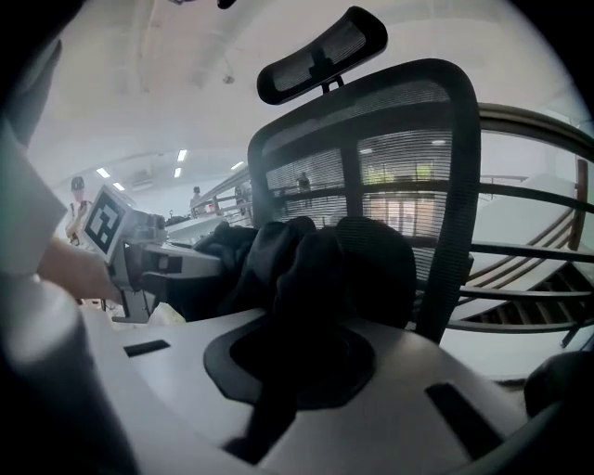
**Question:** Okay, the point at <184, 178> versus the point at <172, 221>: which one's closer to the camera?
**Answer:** the point at <172, 221>

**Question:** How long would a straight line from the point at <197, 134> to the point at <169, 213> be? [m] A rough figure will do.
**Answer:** 3.4 meters

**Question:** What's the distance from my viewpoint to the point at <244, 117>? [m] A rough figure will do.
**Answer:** 2.8 meters

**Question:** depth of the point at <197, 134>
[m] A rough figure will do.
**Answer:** 2.3 meters

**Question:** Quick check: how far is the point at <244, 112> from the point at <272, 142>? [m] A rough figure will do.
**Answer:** 3.9 meters

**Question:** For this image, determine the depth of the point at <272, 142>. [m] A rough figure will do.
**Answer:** 0.4 meters

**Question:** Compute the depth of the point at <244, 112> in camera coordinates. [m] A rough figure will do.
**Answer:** 2.8 meters

